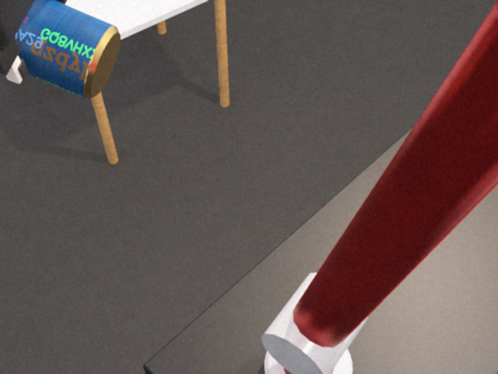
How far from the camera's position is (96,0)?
175.0 centimetres

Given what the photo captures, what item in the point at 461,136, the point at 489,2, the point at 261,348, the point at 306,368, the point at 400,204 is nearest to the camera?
the point at 461,136

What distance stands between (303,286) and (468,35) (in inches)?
73.81

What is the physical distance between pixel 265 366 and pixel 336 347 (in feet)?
0.436

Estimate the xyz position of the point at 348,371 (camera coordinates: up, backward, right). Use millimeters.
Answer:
(-192, -745, 104)

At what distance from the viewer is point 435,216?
398 millimetres

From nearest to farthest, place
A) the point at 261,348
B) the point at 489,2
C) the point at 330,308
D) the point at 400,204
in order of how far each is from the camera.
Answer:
the point at 400,204, the point at 330,308, the point at 261,348, the point at 489,2

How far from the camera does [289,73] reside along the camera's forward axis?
7.334 ft

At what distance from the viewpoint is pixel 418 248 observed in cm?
43.7

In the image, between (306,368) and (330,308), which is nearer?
(330,308)

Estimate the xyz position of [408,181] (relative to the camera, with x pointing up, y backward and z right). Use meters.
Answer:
(0.003, -0.390, 0.087)

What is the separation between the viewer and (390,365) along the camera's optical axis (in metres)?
0.785

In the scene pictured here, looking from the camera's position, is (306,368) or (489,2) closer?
(306,368)

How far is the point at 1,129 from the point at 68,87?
5.352 feet

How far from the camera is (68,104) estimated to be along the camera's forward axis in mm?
2168

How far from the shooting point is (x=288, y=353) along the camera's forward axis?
0.651m

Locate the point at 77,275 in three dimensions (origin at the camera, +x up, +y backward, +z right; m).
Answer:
(-0.227, -1.838, -0.441)

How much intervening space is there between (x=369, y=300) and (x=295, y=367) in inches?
6.81

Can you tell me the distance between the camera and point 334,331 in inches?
23.30

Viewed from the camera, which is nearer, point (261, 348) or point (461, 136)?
point (461, 136)

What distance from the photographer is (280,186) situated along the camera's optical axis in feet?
6.535

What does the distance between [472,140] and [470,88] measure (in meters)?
0.028

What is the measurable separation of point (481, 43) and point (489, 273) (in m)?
0.595
